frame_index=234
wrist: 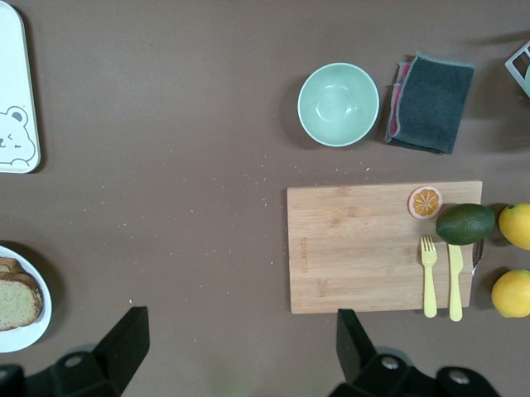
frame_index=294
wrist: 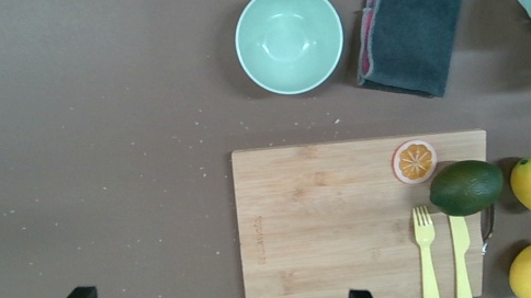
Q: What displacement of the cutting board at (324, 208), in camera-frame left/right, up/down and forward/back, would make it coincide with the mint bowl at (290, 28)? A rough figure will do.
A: Left: 5 cm; up: 22 cm; back: 5 cm.
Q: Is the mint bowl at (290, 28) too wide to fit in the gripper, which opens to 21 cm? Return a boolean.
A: False
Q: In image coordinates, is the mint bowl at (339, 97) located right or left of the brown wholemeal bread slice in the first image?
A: Right.
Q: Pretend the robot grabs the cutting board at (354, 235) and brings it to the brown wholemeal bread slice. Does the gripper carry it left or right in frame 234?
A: Left.
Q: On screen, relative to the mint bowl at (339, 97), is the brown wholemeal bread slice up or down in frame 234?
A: Down.
